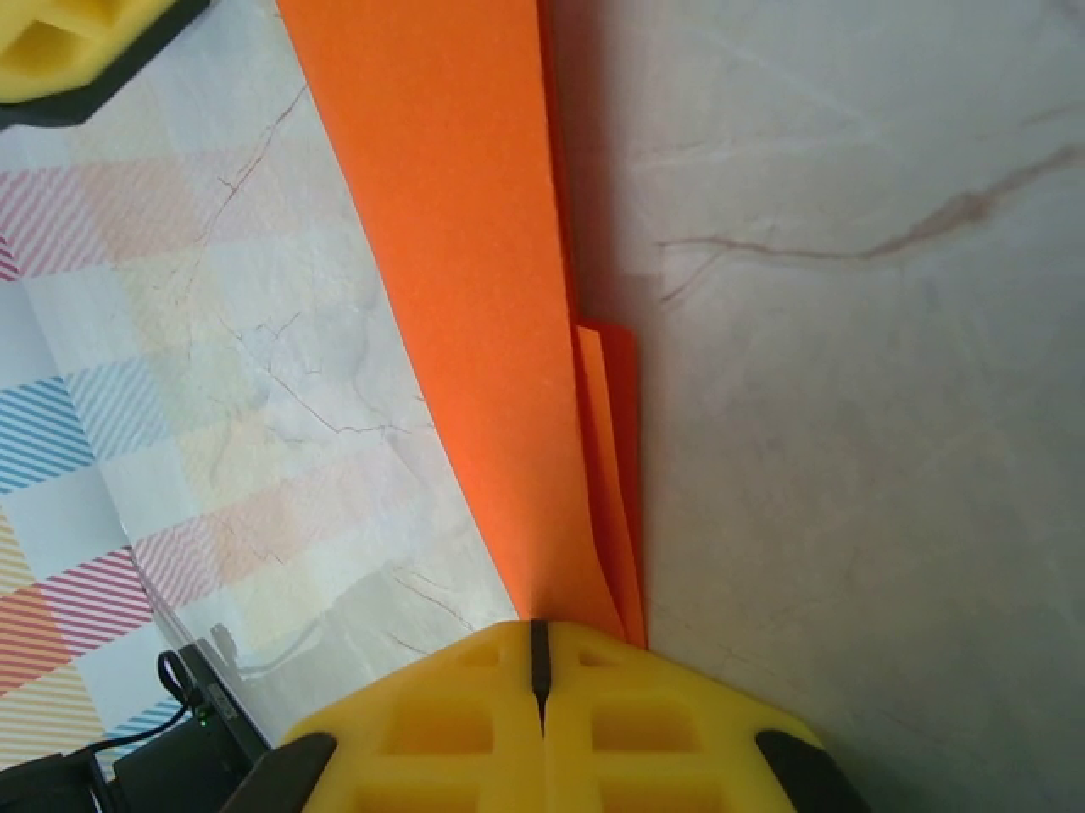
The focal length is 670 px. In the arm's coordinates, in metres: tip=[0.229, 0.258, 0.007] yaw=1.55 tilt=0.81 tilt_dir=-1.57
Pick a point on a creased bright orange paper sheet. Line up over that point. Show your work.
Creased bright orange paper sheet: pixel (428, 85)
Going straight down, the gripper lands at: (561, 647)
Gap right in the picture ≈ -0.015 m
Gap up in the picture ≈ 0.073 m
Picture right, in the arm's axes = (cos(yaw), sin(yaw)) = (cos(1.55), sin(1.55)) = (0.021, 1.000)
Picture up, in the arm's axes = (-sin(yaw), cos(yaw)) = (-1.000, 0.021)
Move = gap right × picture right + gap up × picture up = -0.015 × (0.021, 1.000) + 0.073 × (-1.000, 0.021) = (-0.073, -0.013) m
Goal = tip + move = (0.229, 0.258) + (-0.073, -0.013) = (0.156, 0.245) m
Distance to move = √((-0.073)² + (-0.013)²) = 0.074 m
Lined up already (within 0.02 m)? 0.074 ≥ 0.02, so no
